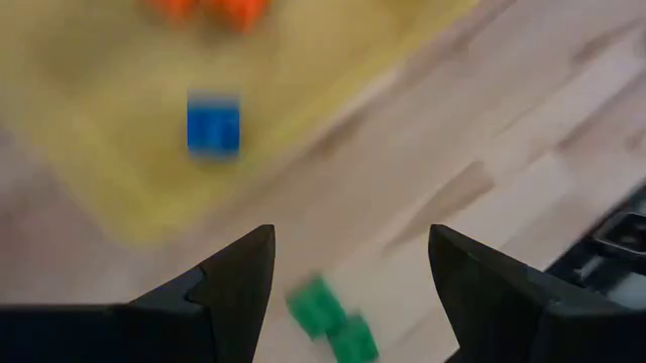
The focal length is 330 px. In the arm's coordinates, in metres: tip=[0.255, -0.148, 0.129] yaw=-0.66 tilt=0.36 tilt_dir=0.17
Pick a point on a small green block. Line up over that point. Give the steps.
Small green block: at (317, 312)
Spot straight below the gripper: (292, 194)
Offset right in the image ≈ 0.019 m
Offset up in the image ≈ -0.094 m
Image right, in the arm's axes = (cos(yaw), sin(yaw)) = (cos(-0.66), sin(-0.66)) = (0.790, -0.613)
Image up, in the arm's axes = (-sin(yaw), cos(yaw)) = (0.613, 0.790)
Move = offset right · image right + offset up · image up = 0.019 · (0.790, -0.613) + (-0.094) · (0.613, 0.790) = (-0.043, -0.086) m
Goal = tip + move = (0.255, -0.148) + (-0.043, -0.086) = (0.212, -0.234) m
Length of the move = √((-0.043)² + (-0.086)²) = 0.096 m
Lined up before moving (within 0.02 m)? 0.096 ≥ 0.02, so no
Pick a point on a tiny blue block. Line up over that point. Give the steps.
Tiny blue block: at (214, 112)
Spot straight below the gripper: (292, 194)
Offset right in the image ≈ -0.053 m
Offset up in the image ≈ 0.057 m
Image right, in the arm's axes = (cos(yaw), sin(yaw)) = (cos(-0.66), sin(-0.66)) = (0.790, -0.613)
Image up, in the arm's axes = (-sin(yaw), cos(yaw)) = (0.613, 0.790)
Move = offset right · image right + offset up · image up = -0.053 · (0.790, -0.613) + 0.057 · (0.613, 0.790) = (-0.007, 0.078) m
Goal = tip + move = (0.255, -0.148) + (-0.007, 0.078) = (0.248, -0.070) m
Length of the move = √((-0.007)² + 0.078²) = 0.078 m
Lined up before moving (within 0.02 m)? 0.078 ≥ 0.02, so no
